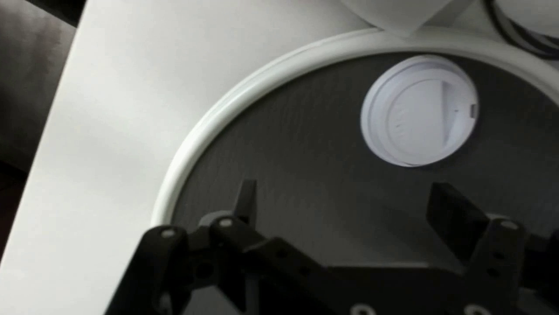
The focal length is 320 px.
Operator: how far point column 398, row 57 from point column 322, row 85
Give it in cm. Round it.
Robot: 6 centimeters
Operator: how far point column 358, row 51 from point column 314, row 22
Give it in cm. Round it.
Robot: 4 centimeters
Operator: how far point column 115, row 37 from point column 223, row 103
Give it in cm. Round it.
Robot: 10 centimeters
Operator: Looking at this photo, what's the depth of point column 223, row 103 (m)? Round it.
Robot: 0.26 meters
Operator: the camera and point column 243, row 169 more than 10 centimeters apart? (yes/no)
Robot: yes
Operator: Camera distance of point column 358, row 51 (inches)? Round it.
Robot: 10 inches
